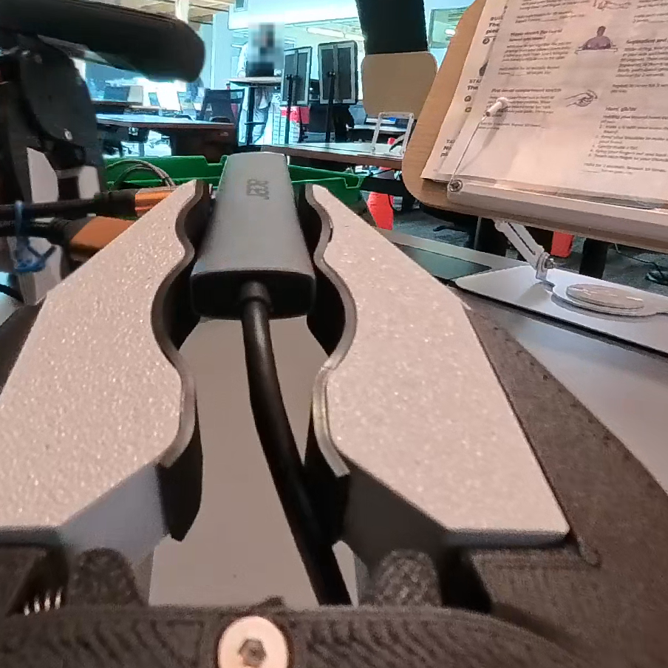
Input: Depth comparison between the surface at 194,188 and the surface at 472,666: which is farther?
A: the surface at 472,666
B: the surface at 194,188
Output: B: the surface at 194,188
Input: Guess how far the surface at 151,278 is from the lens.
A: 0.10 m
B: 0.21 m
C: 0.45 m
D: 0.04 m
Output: A: 0.10 m
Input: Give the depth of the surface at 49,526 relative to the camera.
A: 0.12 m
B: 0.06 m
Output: B: 0.06 m
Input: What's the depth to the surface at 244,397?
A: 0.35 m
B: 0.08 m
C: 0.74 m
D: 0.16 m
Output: A: 0.35 m
